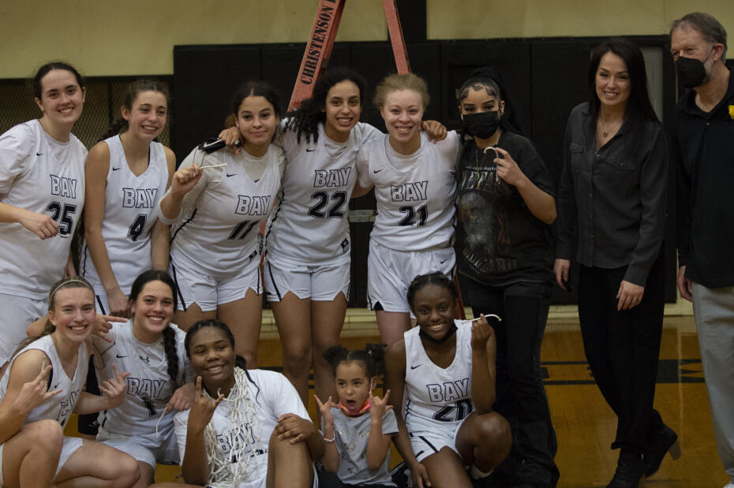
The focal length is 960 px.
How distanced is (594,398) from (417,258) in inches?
83.3

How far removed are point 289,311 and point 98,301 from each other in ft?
2.61

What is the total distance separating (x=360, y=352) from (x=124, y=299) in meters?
1.01

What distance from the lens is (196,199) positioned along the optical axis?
13.2 ft

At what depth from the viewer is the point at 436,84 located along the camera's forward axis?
26.6 ft

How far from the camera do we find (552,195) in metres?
3.85

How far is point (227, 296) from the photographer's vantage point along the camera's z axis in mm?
4130

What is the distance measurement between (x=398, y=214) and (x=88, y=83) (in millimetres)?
5439

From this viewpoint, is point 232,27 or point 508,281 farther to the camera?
point 232,27

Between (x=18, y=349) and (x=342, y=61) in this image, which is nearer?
(x=18, y=349)

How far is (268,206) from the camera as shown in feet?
13.3

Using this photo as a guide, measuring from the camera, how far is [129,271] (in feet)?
13.2

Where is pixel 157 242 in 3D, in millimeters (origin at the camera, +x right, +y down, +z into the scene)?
(-883, -7, 4057)

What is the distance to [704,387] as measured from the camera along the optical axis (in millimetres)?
5666

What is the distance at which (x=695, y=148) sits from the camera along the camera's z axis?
360 centimetres

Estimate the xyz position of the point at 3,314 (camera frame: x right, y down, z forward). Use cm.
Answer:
(-142, 28, 379)

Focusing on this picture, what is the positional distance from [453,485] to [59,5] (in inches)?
255

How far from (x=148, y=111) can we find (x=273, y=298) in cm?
96

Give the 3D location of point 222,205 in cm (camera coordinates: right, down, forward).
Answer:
(-60, -16, 400)

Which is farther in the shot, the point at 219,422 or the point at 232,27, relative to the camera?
the point at 232,27

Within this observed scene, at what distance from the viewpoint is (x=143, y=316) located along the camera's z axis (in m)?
3.66
